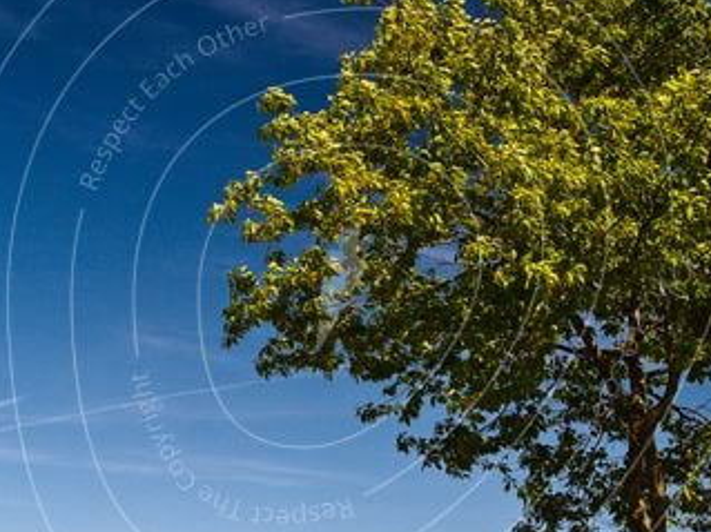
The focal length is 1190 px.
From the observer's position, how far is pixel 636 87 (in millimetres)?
16058

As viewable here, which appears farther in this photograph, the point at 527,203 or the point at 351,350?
the point at 351,350

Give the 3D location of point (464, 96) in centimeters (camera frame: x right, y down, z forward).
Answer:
(142, -218, 1561)

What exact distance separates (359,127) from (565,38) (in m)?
2.98

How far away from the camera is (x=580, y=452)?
56.4 ft

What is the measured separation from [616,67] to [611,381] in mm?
4290

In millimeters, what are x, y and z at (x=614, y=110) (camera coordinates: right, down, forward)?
(2992, -1793, 13947)

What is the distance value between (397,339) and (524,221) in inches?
124

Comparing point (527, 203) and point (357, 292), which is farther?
point (357, 292)

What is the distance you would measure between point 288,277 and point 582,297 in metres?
4.10

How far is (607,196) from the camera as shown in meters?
13.6

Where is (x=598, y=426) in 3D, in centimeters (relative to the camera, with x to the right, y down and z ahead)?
(352, 233, 1712)

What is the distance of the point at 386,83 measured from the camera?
1673 cm

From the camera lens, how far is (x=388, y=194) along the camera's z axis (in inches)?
572

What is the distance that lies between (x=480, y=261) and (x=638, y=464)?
193 inches

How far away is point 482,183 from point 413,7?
13.5 feet

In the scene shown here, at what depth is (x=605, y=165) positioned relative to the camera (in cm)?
1388

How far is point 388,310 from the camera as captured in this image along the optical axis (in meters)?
15.3

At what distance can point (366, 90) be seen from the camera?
1592 centimetres

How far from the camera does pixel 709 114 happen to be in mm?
13991

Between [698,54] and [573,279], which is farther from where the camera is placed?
[698,54]
